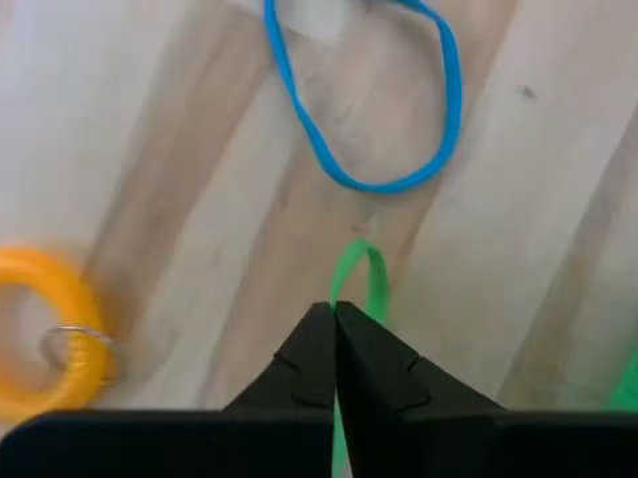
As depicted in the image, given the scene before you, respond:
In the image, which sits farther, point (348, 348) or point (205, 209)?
point (205, 209)

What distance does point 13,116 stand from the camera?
0.117m

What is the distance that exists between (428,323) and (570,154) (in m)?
0.065

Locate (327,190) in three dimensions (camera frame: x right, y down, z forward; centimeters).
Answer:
(0.2, -1.4, 12.6)

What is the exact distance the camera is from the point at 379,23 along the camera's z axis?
121 mm

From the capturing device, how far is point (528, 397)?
13.8cm

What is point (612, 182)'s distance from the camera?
0.431 ft

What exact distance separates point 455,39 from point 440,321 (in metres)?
0.082

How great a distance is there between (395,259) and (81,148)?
9.7cm

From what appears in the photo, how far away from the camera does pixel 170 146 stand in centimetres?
12.1

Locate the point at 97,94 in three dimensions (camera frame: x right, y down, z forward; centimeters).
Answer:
(-6.3, -4.1, 11.8)

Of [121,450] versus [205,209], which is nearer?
[121,450]

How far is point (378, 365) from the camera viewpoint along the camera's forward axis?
0.237 ft

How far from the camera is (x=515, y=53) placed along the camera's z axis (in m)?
0.125

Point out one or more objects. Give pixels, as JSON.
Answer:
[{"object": "green band", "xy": [360, 271]}, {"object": "orange coil ring", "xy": [13, 329]}, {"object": "blue band", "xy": [371, 93]}]

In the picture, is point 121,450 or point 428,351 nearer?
point 121,450

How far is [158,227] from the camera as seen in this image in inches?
4.87

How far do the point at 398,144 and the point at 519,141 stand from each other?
0.035 metres
